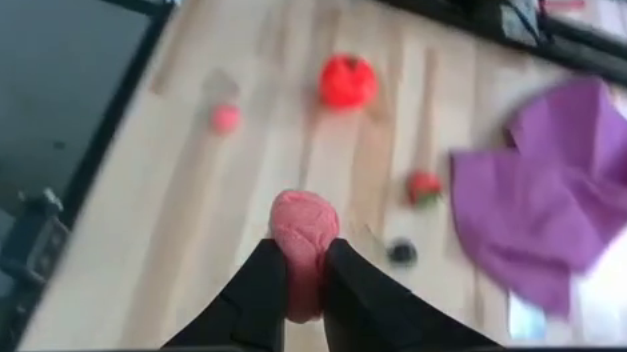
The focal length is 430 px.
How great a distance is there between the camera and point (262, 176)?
42.5 cm

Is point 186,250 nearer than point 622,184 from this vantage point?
Yes

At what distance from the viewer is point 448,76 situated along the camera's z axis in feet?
1.833

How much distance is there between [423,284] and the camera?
42.8 cm

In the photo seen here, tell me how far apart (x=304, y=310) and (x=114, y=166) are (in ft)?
1.118

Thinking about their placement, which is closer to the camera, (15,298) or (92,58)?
(15,298)

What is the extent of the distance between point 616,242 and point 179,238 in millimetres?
482

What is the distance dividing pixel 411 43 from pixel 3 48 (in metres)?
1.348

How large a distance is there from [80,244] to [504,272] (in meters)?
0.399

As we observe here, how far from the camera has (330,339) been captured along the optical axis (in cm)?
9.1

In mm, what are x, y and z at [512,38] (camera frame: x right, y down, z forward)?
(259, -180, 598)

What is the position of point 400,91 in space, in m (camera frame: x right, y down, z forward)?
(0.101, -0.099, 0.526)

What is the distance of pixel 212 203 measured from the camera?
1.307 feet

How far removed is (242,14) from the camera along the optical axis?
507 millimetres

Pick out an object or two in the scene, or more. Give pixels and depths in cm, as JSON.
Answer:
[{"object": "pink lumpy toy fruit", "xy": [302, 227], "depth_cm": 9.9}]

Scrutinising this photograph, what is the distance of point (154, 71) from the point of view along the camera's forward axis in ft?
1.439

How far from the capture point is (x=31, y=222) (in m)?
0.292

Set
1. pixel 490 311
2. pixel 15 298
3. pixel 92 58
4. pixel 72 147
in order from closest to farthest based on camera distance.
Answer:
pixel 15 298 < pixel 490 311 < pixel 72 147 < pixel 92 58
